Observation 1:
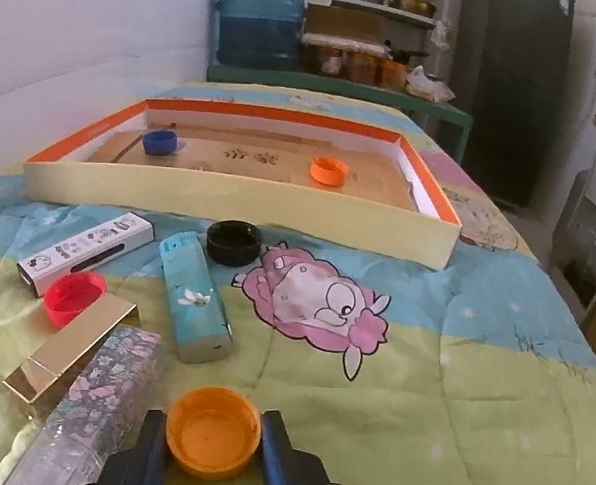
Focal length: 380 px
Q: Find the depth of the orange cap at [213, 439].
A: about 10.6 centimetres
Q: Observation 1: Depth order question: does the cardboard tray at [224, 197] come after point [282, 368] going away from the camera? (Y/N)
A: Y
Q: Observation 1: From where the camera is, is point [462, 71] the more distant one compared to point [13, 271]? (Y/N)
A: Y
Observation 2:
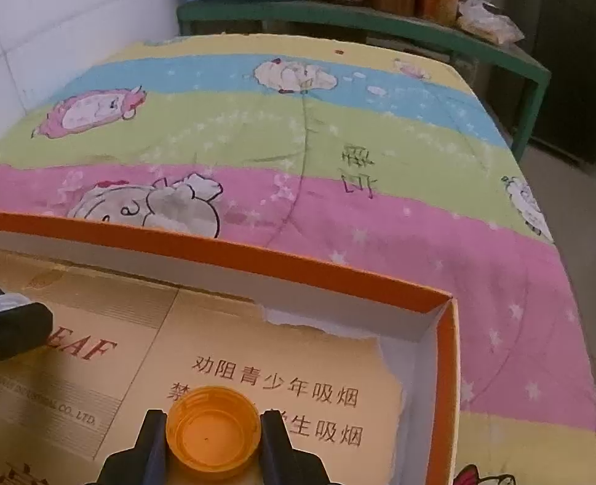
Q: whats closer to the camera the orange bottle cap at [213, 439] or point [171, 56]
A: the orange bottle cap at [213, 439]
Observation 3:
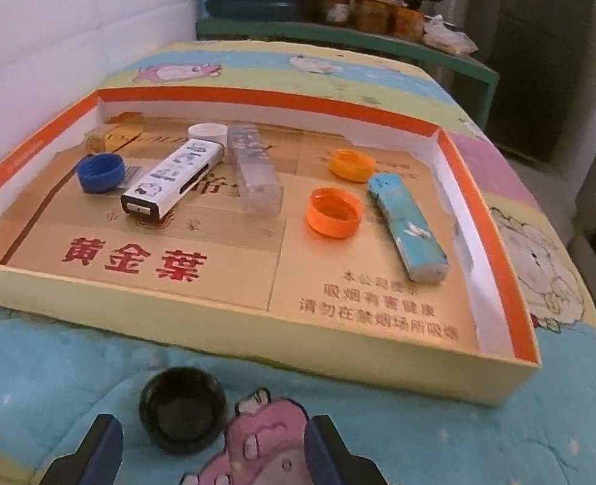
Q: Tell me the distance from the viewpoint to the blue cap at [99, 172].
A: about 21.2 centimetres
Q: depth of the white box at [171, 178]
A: about 20.4 centimetres
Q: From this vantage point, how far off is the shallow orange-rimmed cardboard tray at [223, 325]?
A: about 12.7 centimetres
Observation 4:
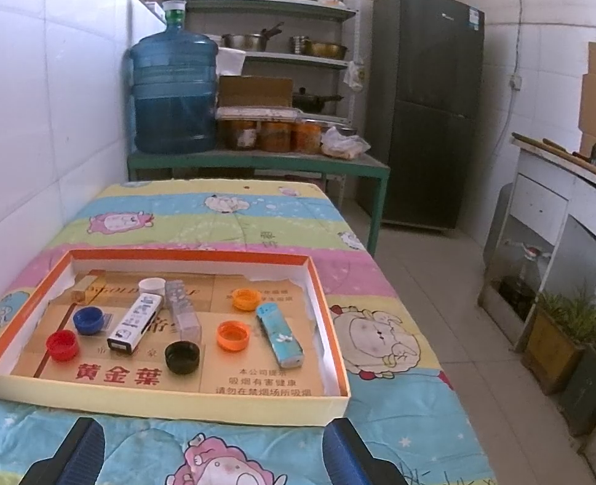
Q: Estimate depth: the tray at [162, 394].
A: about 23.2 centimetres
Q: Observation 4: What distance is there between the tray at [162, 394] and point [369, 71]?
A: about 231.0 centimetres
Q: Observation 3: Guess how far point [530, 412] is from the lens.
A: about 14.2 centimetres
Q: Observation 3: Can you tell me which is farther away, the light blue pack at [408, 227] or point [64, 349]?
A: the light blue pack at [408, 227]
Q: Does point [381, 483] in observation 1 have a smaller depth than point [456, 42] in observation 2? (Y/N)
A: Y
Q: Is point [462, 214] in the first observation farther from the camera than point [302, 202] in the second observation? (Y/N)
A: Y
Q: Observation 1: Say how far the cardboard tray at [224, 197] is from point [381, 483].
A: about 17.4 centimetres
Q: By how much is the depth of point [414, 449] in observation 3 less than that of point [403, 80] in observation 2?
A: 27.4 centimetres
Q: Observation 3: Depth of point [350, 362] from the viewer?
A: about 13.2 centimetres
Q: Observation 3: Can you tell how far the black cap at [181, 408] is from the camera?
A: about 11.5 centimetres
